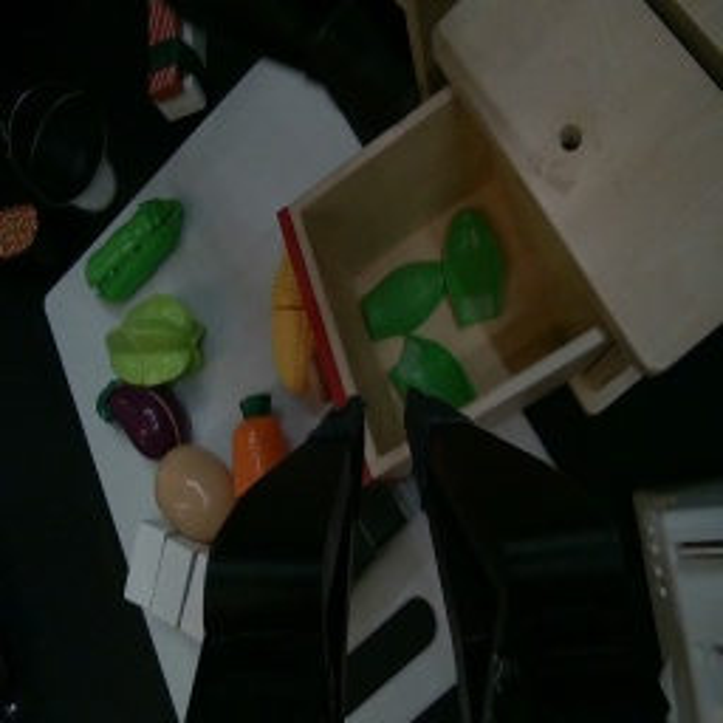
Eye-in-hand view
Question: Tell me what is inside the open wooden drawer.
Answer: Three green leaf-like pieces are lying in the open wooden drawer.

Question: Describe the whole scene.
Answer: A dimly lit dark surface holds a white board with toy foods, including a carrot, an eggplant, an egg, a star fruit and a corn cob. A light wooden drawer with a red front edge is pulled open and has green pieces inside. Two black gripper fingers reach in from the bottom of the view.

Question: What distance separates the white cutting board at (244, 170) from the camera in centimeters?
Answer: 36.3 centimeters

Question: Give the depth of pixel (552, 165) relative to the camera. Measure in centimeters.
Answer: 18.5 centimeters

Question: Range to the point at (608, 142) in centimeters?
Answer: 18.0 centimeters

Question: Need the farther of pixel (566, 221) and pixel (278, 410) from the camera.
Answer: pixel (278, 410)

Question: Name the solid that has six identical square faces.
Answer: A cube

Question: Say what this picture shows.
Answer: A dark gripper is held over an open wooden drawer and a white board with toy food on it.

